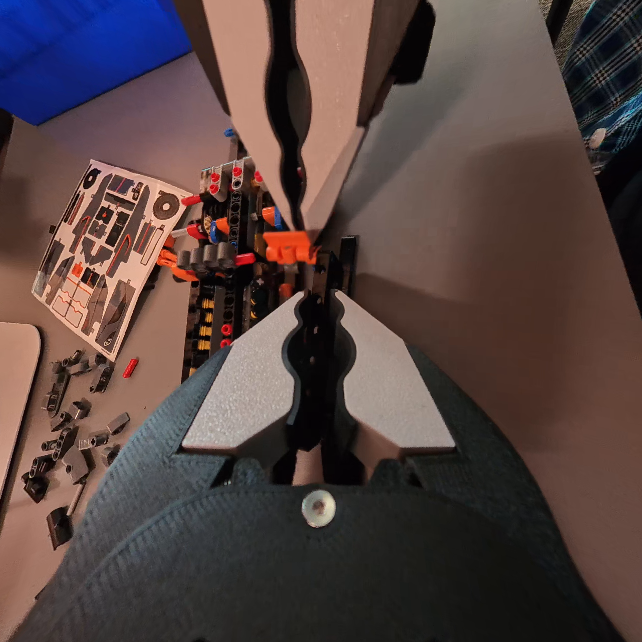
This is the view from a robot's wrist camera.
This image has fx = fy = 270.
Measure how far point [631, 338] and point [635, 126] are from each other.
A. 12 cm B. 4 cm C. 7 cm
A. 12 cm
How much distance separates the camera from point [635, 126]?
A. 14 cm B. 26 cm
A. 14 cm
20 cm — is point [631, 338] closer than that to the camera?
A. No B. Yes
B. Yes
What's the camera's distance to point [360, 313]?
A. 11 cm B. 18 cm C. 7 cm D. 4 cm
A. 11 cm
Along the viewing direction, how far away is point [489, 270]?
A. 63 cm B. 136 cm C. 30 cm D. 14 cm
D. 14 cm
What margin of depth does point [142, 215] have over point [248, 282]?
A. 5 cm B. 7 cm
B. 7 cm
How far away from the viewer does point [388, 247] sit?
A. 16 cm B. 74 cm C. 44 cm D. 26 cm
A. 16 cm
